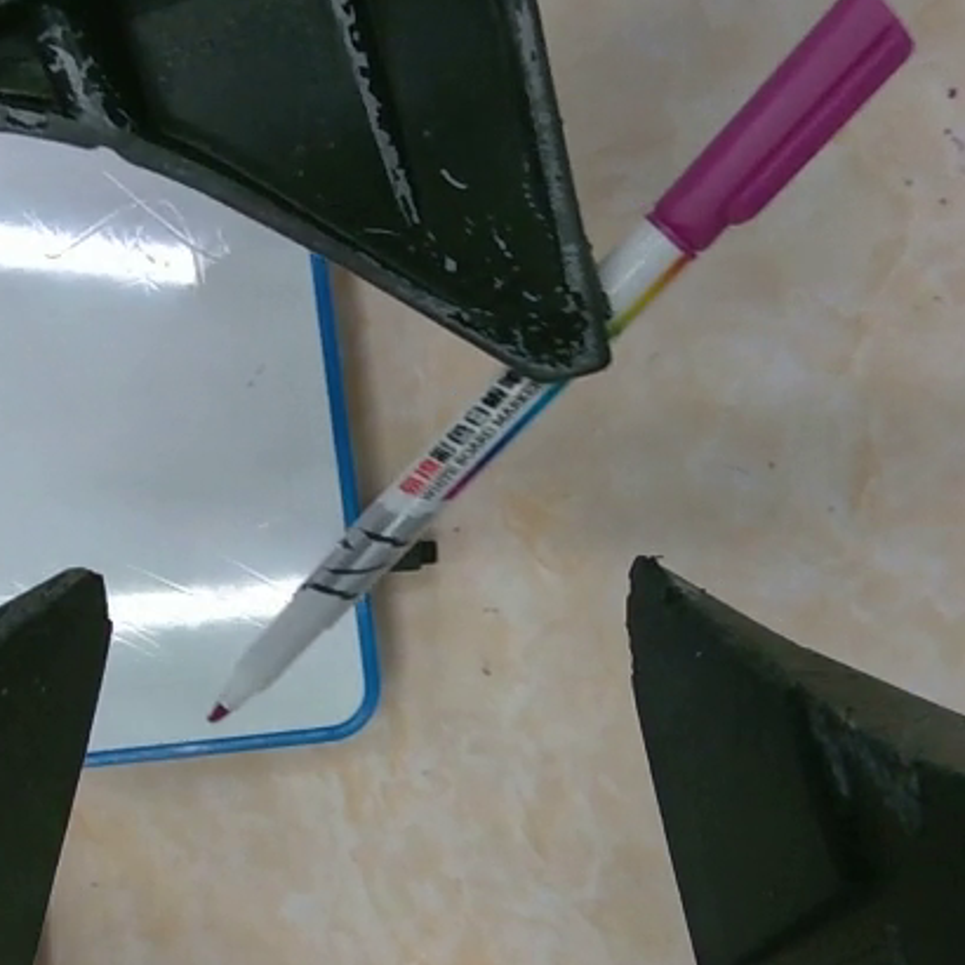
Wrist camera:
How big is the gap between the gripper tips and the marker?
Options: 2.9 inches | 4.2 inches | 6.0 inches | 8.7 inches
4.2 inches

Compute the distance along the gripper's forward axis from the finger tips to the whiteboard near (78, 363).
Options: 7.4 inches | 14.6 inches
7.4 inches

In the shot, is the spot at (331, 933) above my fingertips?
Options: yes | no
no

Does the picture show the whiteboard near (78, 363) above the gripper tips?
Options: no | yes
yes

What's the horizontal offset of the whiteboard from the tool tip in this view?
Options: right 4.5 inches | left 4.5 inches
left 4.5 inches

